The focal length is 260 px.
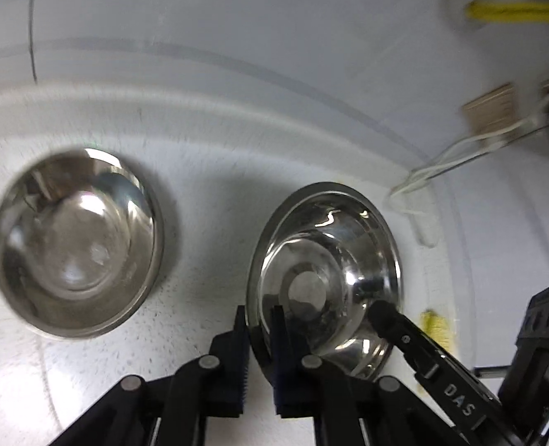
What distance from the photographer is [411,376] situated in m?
0.311

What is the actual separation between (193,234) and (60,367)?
151 millimetres

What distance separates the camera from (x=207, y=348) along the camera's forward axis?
174 millimetres

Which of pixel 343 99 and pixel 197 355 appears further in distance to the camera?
pixel 343 99

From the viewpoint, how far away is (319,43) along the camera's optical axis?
0.497 ft

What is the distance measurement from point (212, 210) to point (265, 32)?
149mm

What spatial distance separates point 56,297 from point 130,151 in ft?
0.426

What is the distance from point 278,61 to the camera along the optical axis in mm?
167

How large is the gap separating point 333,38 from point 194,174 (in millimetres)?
160

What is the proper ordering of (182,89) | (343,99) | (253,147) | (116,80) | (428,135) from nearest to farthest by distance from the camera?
(116,80) < (182,89) < (343,99) < (253,147) < (428,135)

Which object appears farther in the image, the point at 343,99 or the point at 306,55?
the point at 343,99

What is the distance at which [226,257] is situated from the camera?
206 millimetres

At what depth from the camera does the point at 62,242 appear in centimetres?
13.2

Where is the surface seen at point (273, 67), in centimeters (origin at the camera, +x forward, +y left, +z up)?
(17.2, 0.0, 12.1)

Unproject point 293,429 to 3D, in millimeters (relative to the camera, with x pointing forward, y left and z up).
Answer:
(185, -21, -197)

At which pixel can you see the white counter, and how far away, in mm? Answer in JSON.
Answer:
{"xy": [190, 224], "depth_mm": 198}

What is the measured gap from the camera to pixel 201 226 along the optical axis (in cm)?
20.2

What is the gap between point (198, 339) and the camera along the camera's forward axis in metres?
0.173
